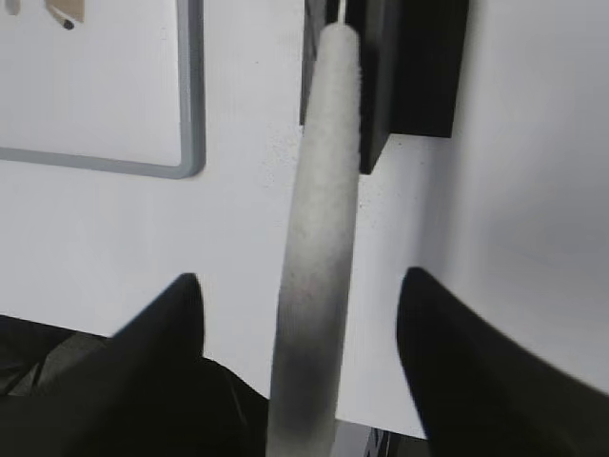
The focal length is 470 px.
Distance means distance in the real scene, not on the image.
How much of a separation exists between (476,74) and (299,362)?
0.171 metres

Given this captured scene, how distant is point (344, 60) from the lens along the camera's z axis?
10.6cm

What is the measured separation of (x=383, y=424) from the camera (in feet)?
0.971

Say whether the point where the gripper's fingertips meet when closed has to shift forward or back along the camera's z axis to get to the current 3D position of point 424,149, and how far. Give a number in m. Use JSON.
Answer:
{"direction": "forward", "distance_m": 0.121}

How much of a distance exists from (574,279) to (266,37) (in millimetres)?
203

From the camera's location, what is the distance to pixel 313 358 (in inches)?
4.71

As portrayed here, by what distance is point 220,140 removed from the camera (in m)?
0.267

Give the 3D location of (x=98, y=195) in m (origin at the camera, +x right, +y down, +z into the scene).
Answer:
(-0.131, -0.010, 0.296)

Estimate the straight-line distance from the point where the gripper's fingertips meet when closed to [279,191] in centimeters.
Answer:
15.2

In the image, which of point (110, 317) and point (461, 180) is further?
point (110, 317)

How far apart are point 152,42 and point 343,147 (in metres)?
0.187

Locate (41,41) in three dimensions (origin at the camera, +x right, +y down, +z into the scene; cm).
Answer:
(-15.1, -9.7, 26.9)

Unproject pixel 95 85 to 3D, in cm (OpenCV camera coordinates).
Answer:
(-12.1, -7.2, 26.9)

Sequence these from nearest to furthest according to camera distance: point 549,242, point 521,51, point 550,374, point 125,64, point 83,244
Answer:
point 550,374 < point 521,51 < point 549,242 < point 125,64 < point 83,244

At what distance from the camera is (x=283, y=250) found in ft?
0.912

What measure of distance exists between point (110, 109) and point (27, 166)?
0.078 m

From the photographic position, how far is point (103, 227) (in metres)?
0.302

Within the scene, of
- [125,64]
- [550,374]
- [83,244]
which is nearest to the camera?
[550,374]

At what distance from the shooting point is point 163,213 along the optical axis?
28.9cm

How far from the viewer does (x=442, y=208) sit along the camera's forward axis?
249 millimetres

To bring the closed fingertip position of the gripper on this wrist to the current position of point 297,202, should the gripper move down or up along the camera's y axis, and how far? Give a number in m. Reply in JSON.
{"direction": "up", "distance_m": 0.028}

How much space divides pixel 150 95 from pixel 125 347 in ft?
0.684

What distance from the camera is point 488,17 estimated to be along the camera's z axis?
21.9 centimetres

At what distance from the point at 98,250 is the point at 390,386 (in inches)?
8.10

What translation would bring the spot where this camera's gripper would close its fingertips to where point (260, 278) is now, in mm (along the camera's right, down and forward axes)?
(-27, 16, 166)

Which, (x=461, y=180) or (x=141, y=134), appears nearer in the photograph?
(x=461, y=180)

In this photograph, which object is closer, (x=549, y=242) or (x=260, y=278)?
(x=549, y=242)
